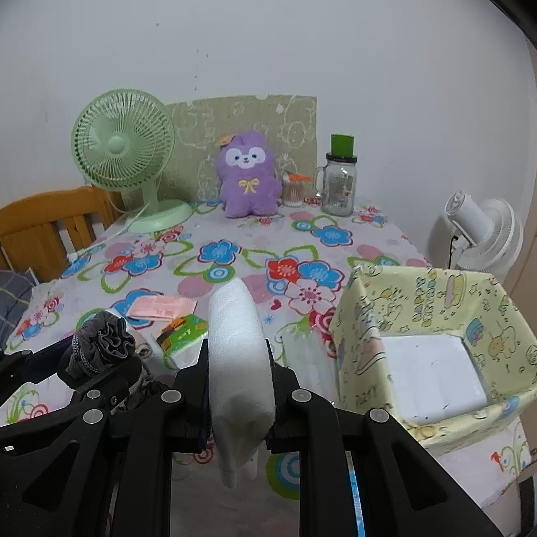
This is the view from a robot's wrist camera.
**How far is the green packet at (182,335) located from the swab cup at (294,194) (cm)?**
The distance from the green packet at (182,335) to the swab cup at (294,194) is 47.4 centimetres.

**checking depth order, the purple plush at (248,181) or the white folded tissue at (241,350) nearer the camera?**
Of the purple plush at (248,181) and the white folded tissue at (241,350), the camera is closer to the white folded tissue.

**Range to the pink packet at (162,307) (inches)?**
The z-distance from the camera to the pink packet at (162,307) is 12.7 inches.

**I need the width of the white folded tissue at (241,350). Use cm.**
The span of the white folded tissue at (241,350) from edge to edge is 2.1 centimetres.

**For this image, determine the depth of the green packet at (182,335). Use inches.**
The green packet at (182,335) sits 9.3 inches from the camera.

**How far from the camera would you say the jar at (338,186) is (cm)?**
The jar at (338,186) appears at a camera distance of 49.7 centimetres.

